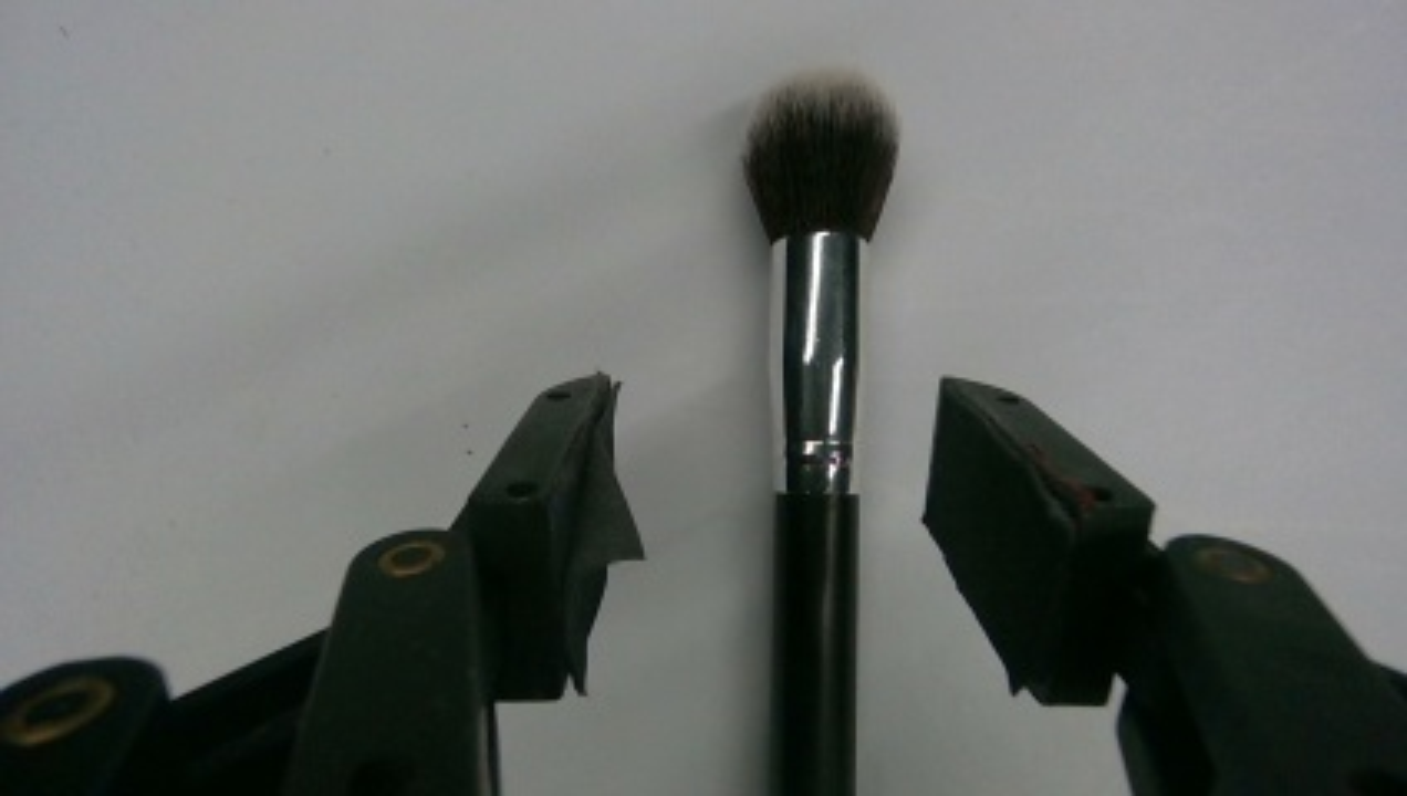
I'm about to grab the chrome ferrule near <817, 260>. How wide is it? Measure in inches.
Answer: 0.7 inches
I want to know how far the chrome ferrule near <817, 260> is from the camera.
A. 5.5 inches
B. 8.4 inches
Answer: A
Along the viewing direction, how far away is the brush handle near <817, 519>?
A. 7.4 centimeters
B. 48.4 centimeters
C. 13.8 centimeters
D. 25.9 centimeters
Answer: C
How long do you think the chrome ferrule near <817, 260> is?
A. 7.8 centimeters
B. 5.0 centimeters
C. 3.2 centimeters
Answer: B
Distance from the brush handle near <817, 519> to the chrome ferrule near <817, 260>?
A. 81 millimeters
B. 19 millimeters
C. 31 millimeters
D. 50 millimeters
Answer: D
